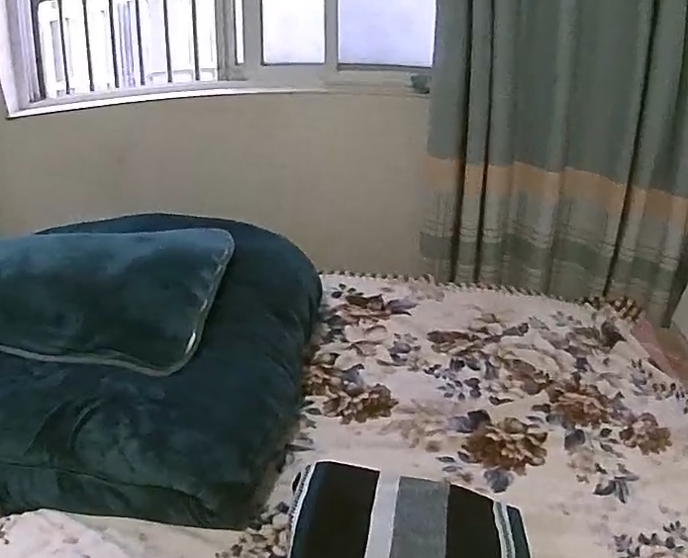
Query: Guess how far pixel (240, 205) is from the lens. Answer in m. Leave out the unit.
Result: 1.68
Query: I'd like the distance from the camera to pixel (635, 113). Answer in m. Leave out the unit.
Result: 1.35
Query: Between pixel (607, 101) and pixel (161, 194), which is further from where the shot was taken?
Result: pixel (161, 194)
